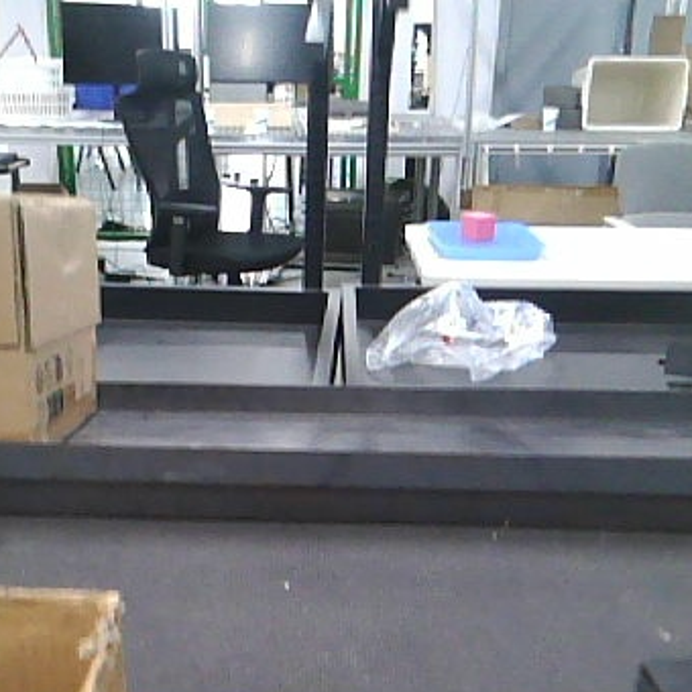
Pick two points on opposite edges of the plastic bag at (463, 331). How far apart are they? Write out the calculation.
Actual size ≈ 26.6 cm
Edges: (389, 323), (554, 342)
Size in pixels = √((554 - 389)² + (342 - 323)²) = 166 px
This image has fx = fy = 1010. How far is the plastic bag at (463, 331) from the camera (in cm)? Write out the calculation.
Distance = focal length × actual size / size in pixels = 1010 × 26.6 / 166 = 161.8 cm
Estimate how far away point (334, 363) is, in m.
1.564
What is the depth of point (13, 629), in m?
0.486
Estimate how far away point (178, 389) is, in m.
1.114
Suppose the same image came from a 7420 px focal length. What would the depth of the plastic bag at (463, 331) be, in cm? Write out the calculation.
Distance = focal length × actual size / size in pixels = 7420 × 26.6 / 166 = 1189.0 cm
